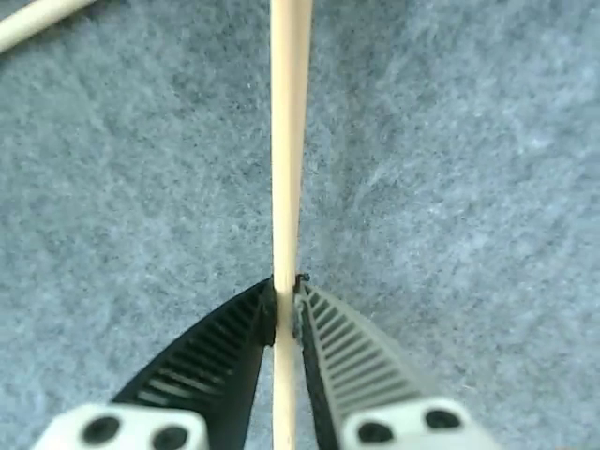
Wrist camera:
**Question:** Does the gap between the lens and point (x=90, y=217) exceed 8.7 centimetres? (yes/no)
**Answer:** yes

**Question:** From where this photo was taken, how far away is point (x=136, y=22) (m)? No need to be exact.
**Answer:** Approximately 0.11 metres.

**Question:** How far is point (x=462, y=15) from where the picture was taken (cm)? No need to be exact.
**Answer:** Roughly 11 centimetres.

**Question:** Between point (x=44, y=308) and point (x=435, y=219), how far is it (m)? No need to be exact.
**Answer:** They're about 0.14 metres apart.

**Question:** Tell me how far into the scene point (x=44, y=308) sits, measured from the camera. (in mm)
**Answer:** Somewhere near 152 millimetres.

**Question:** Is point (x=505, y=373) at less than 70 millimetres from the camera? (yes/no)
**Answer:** no

